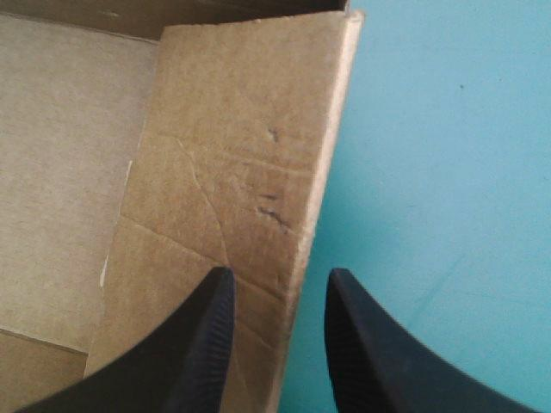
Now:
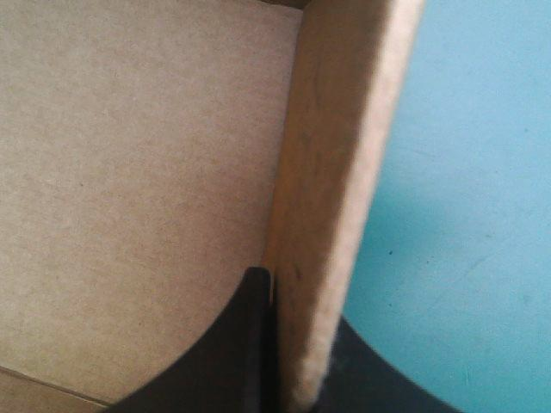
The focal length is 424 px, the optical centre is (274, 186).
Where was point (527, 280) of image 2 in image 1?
hidden
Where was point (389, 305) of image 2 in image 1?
hidden
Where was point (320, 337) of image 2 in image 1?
moved
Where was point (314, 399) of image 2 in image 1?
on the gripper
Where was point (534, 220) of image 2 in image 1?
hidden
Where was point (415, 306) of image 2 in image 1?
hidden
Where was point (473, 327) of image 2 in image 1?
hidden
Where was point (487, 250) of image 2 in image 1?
hidden
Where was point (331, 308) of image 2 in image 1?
moved
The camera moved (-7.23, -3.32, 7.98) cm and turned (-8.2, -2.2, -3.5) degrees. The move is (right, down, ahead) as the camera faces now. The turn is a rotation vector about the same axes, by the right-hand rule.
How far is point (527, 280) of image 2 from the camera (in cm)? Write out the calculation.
Same point in image 1: hidden, so can't triangulate
Depth by eye ≈ 15.6 cm
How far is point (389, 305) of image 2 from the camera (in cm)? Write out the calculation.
Same point in image 1: hidden, so can't triangulate
Depth by eye ≈ 16.5 cm
